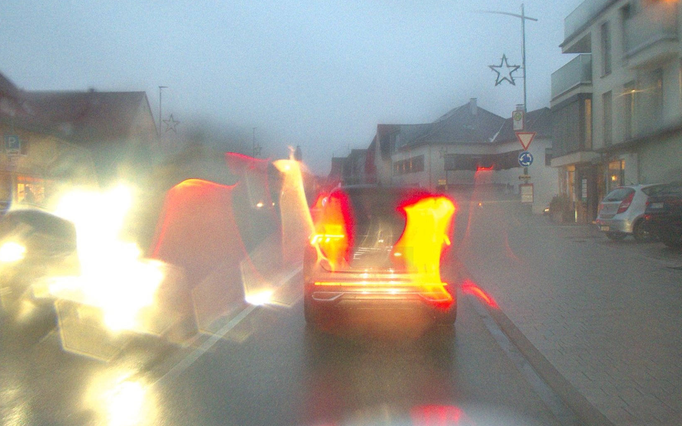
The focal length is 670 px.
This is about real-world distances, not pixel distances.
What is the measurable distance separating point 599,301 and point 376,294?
11.9 feet

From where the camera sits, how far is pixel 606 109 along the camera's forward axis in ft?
102

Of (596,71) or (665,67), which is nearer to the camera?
(665,67)

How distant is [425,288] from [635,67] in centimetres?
2287

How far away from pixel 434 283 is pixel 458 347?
2.27 ft

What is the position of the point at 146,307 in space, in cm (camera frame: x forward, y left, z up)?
(880, 254, -118)

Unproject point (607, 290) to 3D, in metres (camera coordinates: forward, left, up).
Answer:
(9.68, -3.88, -1.08)

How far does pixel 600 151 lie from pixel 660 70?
3647mm

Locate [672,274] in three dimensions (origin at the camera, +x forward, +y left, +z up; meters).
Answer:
(10.94, -5.46, -0.96)

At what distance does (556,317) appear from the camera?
8259 millimetres

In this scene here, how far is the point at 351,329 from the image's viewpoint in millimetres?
7286

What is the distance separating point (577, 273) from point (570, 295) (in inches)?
98.9

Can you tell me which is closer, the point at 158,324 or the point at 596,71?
the point at 158,324

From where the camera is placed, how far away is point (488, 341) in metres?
7.03

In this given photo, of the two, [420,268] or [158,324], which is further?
[158,324]

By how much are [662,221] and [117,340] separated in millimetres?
11679

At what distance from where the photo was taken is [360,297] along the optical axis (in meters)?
7.14

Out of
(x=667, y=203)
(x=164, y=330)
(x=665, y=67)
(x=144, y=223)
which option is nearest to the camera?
(x=164, y=330)

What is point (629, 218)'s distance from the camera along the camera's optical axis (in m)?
16.8

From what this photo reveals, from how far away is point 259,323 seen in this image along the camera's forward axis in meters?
7.99

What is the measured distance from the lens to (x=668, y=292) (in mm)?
9313

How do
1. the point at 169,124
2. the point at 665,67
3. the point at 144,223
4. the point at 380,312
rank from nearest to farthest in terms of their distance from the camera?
the point at 380,312 < the point at 144,223 < the point at 665,67 < the point at 169,124

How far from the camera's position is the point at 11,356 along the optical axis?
23.0ft
